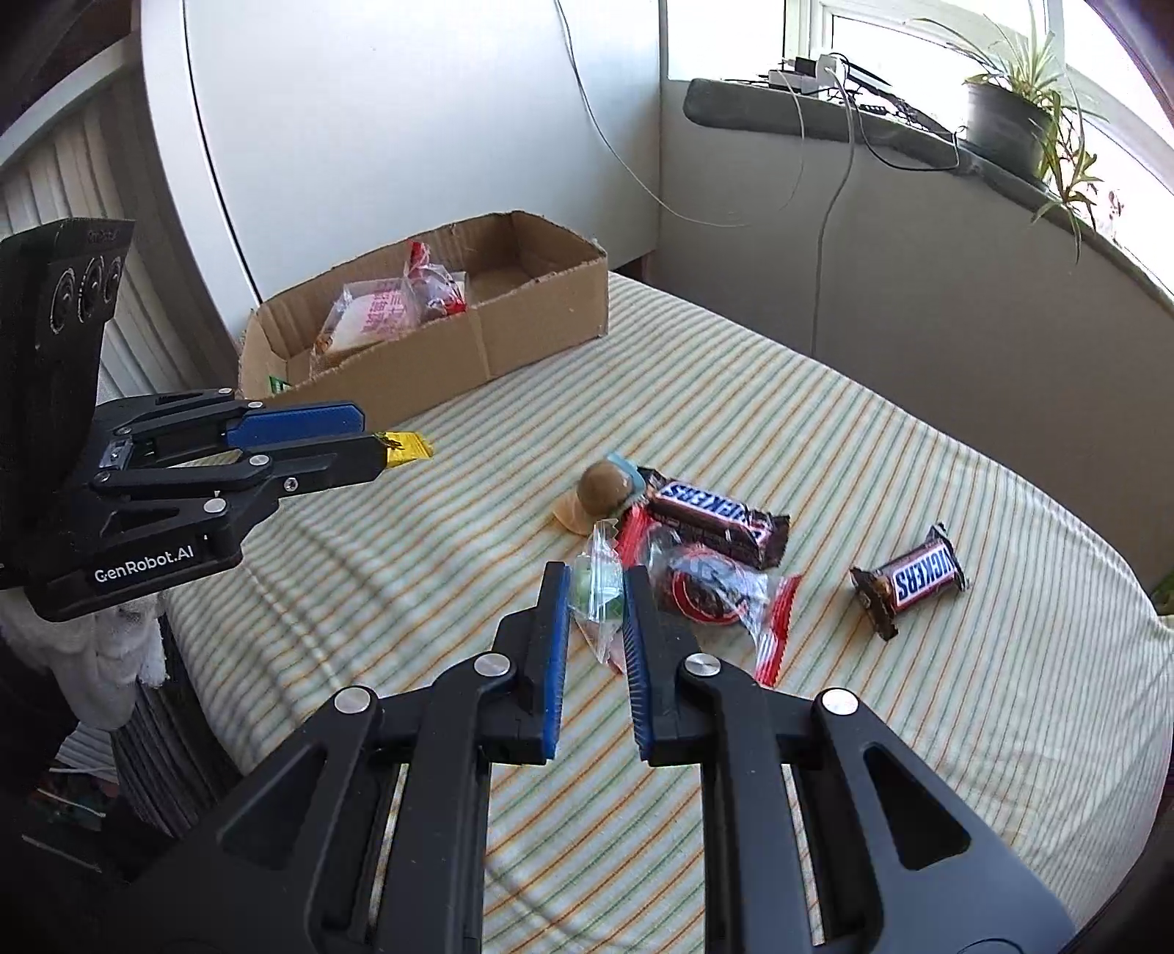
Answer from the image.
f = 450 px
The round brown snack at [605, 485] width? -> 2.6 cm or so.
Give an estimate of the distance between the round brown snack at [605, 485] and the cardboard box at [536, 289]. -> Roughly 13.3 cm in a straight line.
